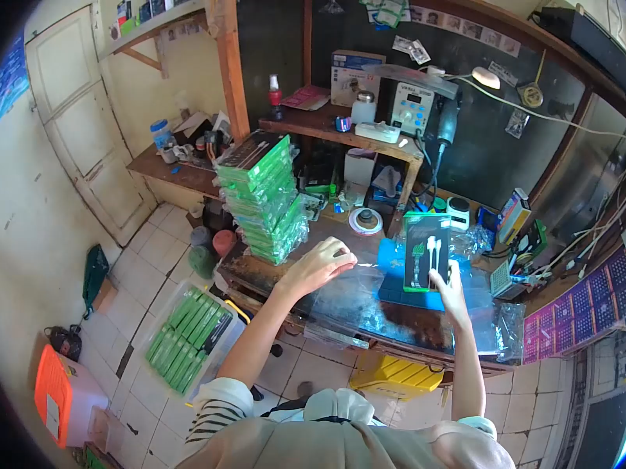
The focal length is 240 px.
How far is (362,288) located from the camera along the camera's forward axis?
1.959 feet

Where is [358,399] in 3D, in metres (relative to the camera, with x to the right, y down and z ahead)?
(0.094, 0.379, 0.448)

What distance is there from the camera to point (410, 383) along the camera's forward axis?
28.16 inches

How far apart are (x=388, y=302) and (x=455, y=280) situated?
8.77 inches

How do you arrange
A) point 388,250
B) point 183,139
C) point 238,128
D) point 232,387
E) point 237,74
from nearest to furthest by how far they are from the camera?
point 232,387 < point 237,74 < point 238,128 < point 388,250 < point 183,139

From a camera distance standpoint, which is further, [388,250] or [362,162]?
[362,162]

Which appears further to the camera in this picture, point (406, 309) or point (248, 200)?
point (406, 309)

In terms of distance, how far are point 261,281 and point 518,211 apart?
80.8 centimetres

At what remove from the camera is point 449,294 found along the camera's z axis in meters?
0.377

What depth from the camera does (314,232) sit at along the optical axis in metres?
0.726

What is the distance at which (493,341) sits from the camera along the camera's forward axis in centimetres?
46.4

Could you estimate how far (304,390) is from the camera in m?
1.058

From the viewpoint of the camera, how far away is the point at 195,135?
0.880 m

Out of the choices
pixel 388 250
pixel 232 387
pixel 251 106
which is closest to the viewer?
pixel 232 387

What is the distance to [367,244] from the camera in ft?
2.349

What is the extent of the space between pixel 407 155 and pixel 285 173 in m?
0.289

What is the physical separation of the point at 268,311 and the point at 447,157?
3.020 feet

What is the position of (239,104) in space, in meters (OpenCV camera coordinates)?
(-0.168, -0.282, 0.456)

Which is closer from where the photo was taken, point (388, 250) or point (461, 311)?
point (461, 311)

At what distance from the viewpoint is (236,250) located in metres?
0.685

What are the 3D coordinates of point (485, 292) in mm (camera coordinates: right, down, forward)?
(499, 177, 559)

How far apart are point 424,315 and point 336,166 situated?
0.548 meters

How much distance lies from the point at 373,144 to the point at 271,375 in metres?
1.190
